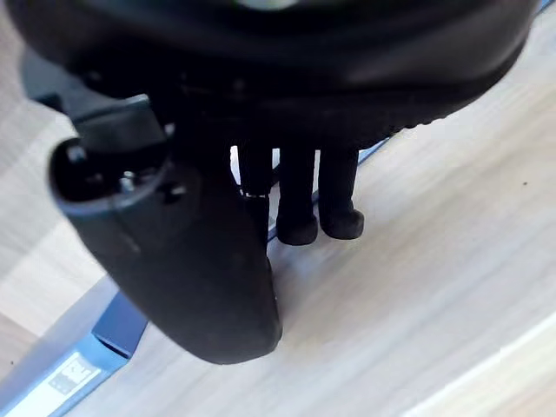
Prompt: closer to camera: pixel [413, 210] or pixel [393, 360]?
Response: pixel [393, 360]

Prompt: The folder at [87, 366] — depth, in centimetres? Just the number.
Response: 19.3

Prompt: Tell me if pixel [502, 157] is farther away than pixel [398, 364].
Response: yes

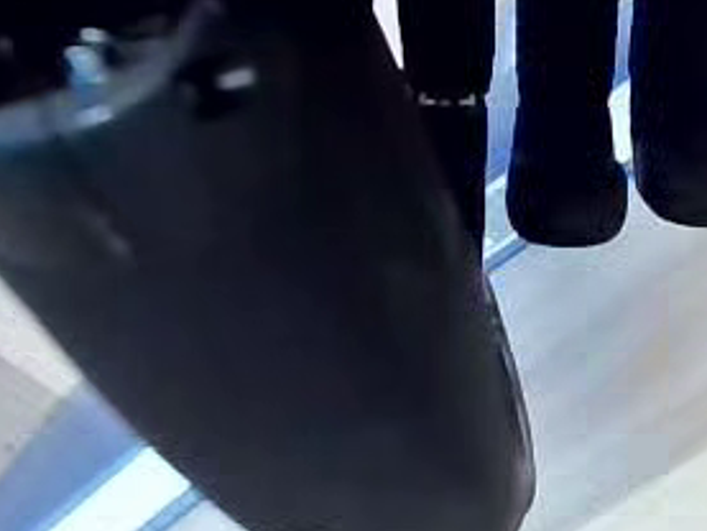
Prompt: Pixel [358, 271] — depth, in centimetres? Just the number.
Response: 6.4

